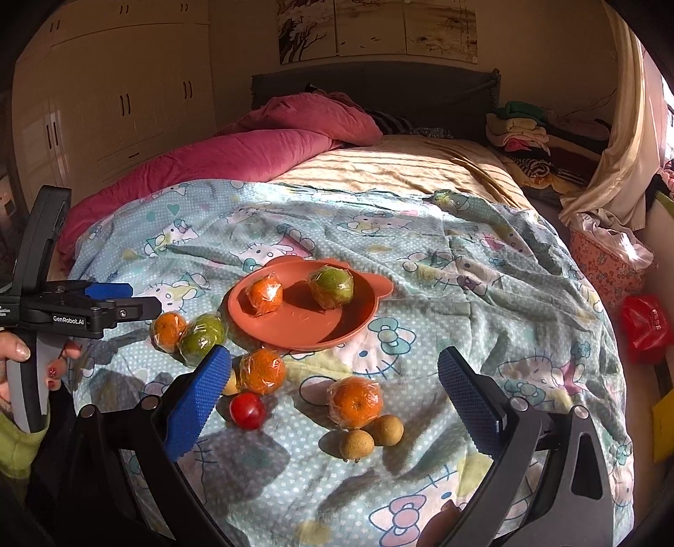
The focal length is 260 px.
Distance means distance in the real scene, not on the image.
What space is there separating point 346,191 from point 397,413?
0.47m

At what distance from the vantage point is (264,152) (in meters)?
0.65

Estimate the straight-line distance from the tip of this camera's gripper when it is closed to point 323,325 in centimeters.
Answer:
12.2

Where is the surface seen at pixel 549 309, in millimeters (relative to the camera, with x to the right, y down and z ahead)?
(223, 33, 197)

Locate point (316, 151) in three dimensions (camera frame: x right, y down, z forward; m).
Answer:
(-0.065, -0.467, 0.877)

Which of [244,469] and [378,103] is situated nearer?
[244,469]

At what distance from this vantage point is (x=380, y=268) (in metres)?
0.29

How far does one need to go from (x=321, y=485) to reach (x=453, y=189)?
65.6 centimetres

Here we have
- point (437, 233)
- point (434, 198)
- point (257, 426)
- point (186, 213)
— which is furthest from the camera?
point (434, 198)

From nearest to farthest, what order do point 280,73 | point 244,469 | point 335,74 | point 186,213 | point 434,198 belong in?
1. point 244,469
2. point 186,213
3. point 434,198
4. point 335,74
5. point 280,73

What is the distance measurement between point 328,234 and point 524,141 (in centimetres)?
142.0

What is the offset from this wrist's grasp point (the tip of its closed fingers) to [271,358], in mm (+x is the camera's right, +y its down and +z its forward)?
(-50, 26, 62)

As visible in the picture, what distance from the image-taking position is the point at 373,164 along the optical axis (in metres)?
0.75

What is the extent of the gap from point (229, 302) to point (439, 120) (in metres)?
1.89

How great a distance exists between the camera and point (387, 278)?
0.28 m

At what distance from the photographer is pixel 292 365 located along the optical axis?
209 mm

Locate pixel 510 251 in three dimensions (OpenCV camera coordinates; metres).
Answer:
(0.256, -0.038, 0.311)

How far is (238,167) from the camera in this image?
57.4 cm

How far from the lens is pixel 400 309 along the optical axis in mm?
245

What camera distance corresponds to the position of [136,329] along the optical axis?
9.37 inches

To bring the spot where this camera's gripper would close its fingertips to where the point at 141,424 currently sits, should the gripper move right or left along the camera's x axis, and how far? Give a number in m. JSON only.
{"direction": "left", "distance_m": 0.059}

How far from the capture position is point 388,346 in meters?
0.21

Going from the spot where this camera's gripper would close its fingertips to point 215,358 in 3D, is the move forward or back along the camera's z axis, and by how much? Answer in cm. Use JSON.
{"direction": "back", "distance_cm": 3.2}

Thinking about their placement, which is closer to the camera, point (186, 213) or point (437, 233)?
point (437, 233)

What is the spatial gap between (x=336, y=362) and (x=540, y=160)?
1558 millimetres

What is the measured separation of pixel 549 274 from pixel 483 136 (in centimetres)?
176.6

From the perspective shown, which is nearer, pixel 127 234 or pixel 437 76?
pixel 127 234
